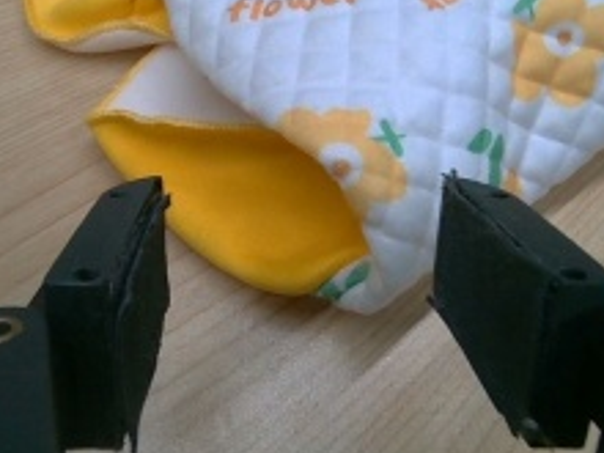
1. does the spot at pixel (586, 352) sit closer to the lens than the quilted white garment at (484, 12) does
yes
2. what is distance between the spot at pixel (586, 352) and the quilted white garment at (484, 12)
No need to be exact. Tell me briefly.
roughly 9 cm
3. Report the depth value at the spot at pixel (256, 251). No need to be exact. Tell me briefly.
Roughly 14 cm from the viewpoint.
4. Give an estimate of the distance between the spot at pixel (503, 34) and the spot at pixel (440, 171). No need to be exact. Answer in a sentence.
It's about 4 cm.
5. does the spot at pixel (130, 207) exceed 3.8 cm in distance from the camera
yes
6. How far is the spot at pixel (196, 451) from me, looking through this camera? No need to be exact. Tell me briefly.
Close to 13 cm.
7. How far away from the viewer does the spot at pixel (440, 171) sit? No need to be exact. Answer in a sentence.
The spot at pixel (440, 171) sits about 12 cm away.
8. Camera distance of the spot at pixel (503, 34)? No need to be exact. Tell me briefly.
Approximately 14 cm.
